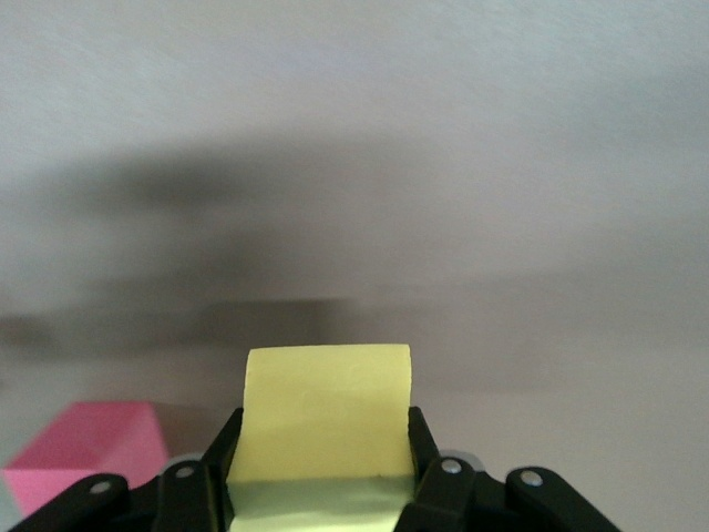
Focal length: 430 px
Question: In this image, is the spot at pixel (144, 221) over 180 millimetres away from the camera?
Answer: Yep.

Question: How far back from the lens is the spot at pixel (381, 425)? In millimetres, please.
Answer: 135 millimetres.

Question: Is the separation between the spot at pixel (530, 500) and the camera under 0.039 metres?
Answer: Nope.

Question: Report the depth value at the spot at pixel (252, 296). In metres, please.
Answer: 0.255 metres.

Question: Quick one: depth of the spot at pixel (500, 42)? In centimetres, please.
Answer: 19.7 centimetres.

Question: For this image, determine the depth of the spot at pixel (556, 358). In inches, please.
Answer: 10.2 inches.

